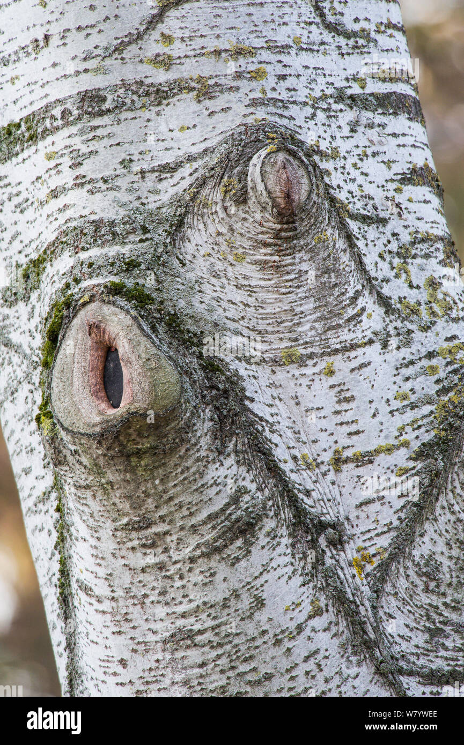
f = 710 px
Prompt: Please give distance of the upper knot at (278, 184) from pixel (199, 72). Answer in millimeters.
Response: 104 millimeters

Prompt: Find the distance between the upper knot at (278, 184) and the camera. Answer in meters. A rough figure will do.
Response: 0.48 meters

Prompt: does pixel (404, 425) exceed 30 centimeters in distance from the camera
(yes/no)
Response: yes

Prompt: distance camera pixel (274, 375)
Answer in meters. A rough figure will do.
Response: 0.50 meters

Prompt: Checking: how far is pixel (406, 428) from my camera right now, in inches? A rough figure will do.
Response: 20 inches

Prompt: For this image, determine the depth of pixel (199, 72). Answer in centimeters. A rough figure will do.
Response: 51 centimeters

